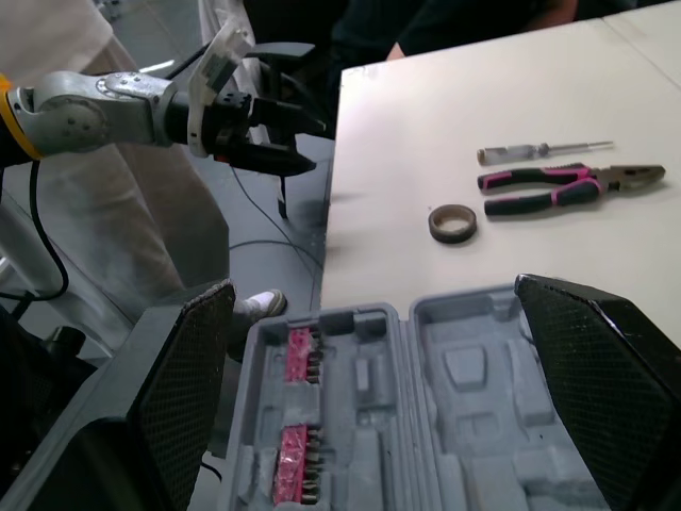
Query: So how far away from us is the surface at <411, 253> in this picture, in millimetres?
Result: Close to 380 mm.
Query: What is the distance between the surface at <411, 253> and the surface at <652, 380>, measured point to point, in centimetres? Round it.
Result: approx 32 cm
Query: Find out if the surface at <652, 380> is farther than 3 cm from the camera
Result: yes
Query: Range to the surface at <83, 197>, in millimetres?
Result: Its depth is about 558 mm.
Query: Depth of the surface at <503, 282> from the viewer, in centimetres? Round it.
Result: 33 cm from the camera.
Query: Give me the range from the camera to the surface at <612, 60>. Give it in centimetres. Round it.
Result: Looks like 53 cm.
